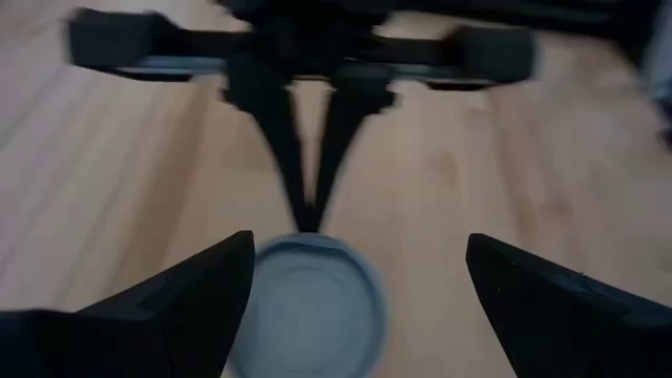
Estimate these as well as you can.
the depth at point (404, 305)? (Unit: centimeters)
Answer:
Its depth is about 21.1 cm.
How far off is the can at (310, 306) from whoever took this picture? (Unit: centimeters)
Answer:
It's about 13.5 cm away.
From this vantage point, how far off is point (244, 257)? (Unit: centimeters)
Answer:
I'd say 9.2 cm.
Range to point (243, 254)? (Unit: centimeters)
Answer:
About 9.1 cm from the camera.
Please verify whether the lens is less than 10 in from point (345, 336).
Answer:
yes
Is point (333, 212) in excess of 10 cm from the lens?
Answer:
yes
